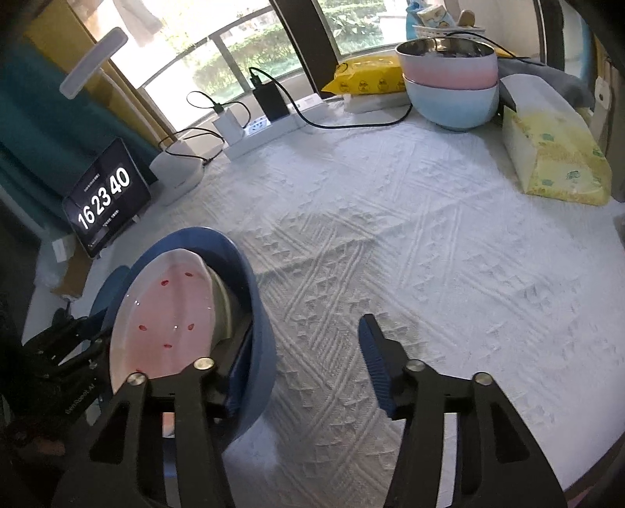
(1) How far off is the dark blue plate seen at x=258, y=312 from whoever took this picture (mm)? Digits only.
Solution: 101
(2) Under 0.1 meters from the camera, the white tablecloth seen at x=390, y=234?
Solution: No
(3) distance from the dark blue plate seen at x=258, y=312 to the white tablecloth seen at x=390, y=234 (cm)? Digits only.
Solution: 12.9
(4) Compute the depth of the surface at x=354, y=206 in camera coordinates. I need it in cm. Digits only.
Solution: 21.7
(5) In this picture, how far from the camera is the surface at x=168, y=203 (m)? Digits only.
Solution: 0.384
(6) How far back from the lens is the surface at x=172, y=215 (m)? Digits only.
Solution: 0.355
